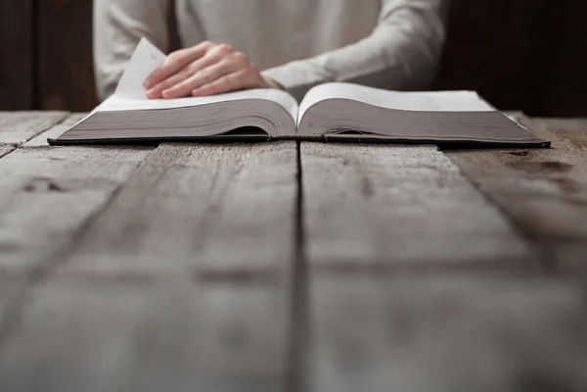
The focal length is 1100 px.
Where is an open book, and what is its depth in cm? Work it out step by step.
Location: (292, 118)
Endpoints: (49, 141), (546, 141)
Apparent span = 546 − 49 = 497 px
True span ≈ 35.5 cm
Depth = focal length × true span / apparent span = 1100 × 35.5 / 497 = 78.6 cm
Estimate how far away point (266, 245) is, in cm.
55.0
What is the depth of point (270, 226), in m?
0.572
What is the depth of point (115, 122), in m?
0.777
